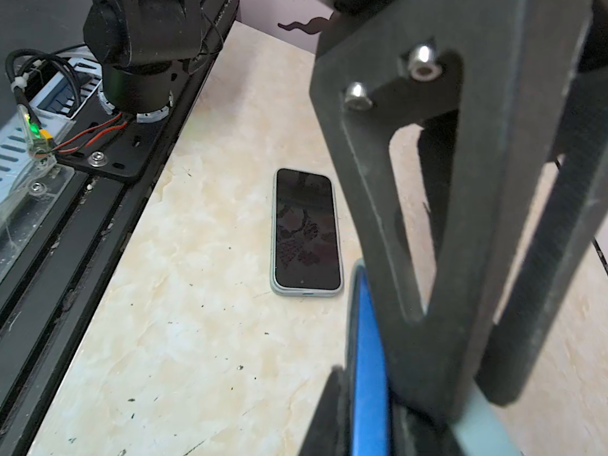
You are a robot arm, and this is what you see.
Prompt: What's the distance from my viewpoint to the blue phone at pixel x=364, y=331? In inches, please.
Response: ~3.5 in.

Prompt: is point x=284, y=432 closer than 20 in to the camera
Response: Yes.

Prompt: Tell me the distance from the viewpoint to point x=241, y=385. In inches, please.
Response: ~13.2 in.

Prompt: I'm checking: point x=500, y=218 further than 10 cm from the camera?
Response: No.

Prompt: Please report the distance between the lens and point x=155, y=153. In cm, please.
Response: ~42.8 cm.

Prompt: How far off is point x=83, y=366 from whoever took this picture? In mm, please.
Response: ~314 mm.

